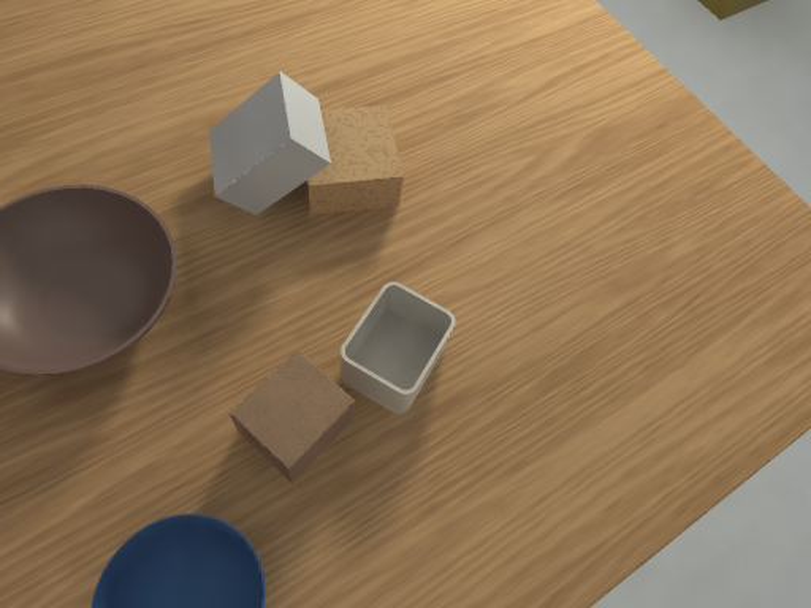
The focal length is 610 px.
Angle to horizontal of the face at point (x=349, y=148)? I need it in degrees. 0
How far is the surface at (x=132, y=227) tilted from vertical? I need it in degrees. 37
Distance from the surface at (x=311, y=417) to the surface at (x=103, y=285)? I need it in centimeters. 20.2
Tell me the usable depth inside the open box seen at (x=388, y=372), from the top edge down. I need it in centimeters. 4.2
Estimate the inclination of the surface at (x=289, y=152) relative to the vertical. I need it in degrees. 1
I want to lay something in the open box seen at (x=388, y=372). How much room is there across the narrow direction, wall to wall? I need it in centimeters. 5.4
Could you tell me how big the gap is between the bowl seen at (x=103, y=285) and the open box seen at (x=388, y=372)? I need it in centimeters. 12.5
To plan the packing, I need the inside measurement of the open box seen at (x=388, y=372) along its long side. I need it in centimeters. 6.7
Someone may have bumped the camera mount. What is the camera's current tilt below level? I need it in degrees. 62
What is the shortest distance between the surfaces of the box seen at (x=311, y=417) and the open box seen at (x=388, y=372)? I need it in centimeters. 1.6
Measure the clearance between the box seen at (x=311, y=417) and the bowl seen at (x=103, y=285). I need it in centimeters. 8.2
